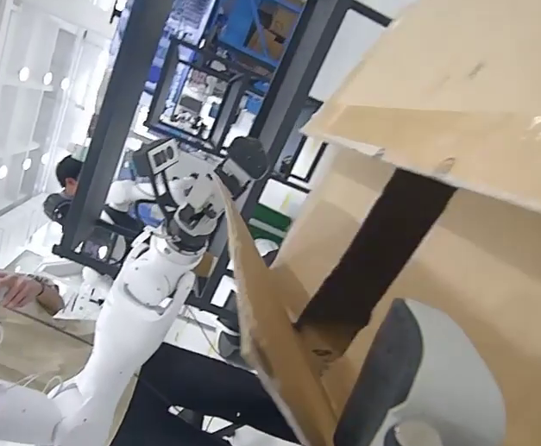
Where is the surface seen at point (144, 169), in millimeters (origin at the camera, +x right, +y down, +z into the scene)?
(-167, -67, 545)

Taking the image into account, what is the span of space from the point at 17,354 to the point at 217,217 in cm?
68.4

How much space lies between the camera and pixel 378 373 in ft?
0.303

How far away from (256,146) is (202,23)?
110.76 inches

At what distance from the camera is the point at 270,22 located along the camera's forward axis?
316.3 cm

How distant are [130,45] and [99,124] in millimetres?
163

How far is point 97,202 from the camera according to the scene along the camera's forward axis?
94.5 cm

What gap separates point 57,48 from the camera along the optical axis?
5.300m

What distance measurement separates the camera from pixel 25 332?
0.911m

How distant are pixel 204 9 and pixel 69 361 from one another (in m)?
2.764

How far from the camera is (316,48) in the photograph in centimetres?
83.4

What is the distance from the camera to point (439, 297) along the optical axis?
18.1cm

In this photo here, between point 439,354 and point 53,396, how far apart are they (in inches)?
28.06

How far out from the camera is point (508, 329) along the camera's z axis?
0.484 feet

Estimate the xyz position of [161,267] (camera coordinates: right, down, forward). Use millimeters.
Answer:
(-159, 70, 593)

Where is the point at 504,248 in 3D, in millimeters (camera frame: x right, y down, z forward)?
(86, 11, 168)

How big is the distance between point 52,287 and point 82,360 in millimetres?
224

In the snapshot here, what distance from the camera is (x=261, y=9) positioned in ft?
10.278
